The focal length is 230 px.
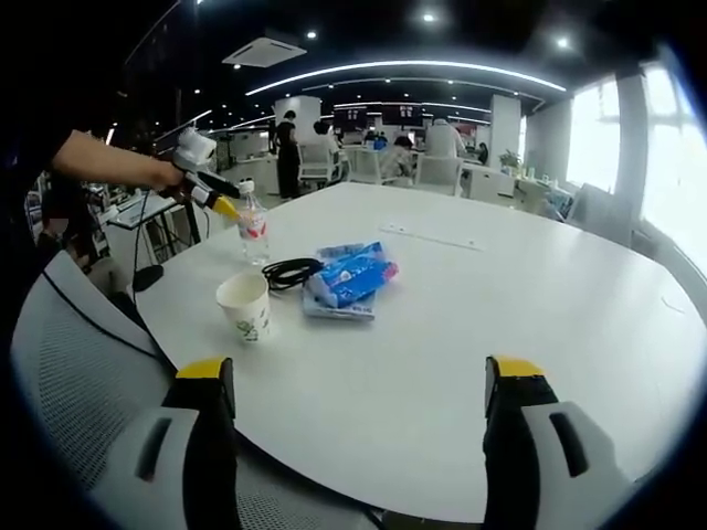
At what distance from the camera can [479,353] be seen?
0.868ft

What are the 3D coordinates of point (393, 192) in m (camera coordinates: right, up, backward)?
(0.172, 0.323, -1.070)

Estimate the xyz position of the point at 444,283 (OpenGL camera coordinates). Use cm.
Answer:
(16.3, -4.3, -41.5)

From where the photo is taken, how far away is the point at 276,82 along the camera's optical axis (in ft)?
12.93

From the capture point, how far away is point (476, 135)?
4834 mm

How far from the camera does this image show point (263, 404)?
206 mm

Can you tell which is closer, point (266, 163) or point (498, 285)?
point (498, 285)

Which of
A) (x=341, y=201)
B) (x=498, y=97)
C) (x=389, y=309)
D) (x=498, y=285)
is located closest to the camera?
(x=389, y=309)

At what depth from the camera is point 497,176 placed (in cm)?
268.8

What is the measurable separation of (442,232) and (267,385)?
0.58 metres

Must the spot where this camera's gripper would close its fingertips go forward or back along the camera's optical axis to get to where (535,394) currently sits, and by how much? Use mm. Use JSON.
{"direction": "back", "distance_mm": 69}

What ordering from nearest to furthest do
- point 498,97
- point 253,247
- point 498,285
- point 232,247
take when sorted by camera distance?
point 498,285 < point 253,247 < point 232,247 < point 498,97

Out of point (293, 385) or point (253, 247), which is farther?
point (253, 247)

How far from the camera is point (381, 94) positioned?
503.3cm

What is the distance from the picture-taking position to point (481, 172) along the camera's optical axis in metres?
2.72

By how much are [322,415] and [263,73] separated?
19.130 feet

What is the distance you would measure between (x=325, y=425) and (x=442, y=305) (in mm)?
259

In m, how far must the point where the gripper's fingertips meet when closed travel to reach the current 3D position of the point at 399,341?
0.18

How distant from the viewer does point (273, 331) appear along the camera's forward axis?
308 millimetres

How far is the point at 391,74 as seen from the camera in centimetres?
406.1

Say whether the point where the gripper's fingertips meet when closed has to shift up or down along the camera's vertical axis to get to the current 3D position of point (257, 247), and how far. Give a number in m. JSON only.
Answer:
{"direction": "up", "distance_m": 0.082}

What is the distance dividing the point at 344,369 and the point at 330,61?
17.171 feet

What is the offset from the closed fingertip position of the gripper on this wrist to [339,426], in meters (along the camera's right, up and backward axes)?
(-0.029, -0.112, -0.062)

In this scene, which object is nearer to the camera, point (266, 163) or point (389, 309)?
point (389, 309)

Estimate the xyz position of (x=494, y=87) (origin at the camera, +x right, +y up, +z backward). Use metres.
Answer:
(3.024, 3.828, -3.409)

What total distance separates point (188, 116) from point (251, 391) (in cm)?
695.9

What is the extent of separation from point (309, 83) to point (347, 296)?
6.37m
